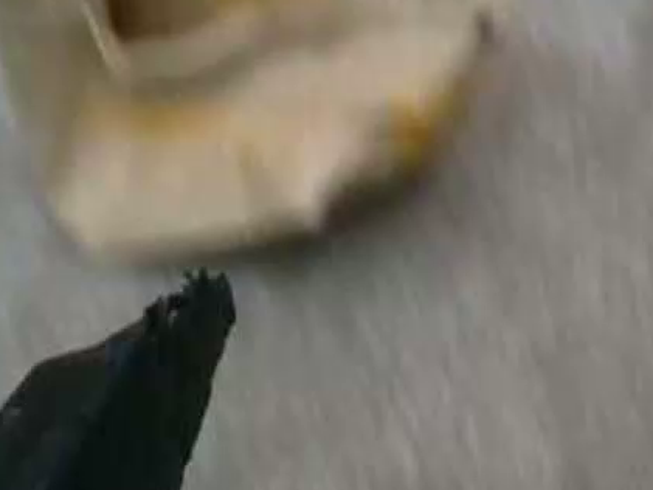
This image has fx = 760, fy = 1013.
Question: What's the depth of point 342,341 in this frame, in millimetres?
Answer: Maybe 266 millimetres.

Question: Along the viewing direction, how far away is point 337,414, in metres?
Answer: About 0.250 metres from the camera.

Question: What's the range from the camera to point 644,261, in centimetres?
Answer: Depth: 25.8 centimetres.

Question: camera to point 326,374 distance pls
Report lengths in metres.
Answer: Looks like 0.260 metres.

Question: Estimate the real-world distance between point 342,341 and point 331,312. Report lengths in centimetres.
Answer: I get 1.1 centimetres.

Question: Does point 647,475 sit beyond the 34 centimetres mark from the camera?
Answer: No

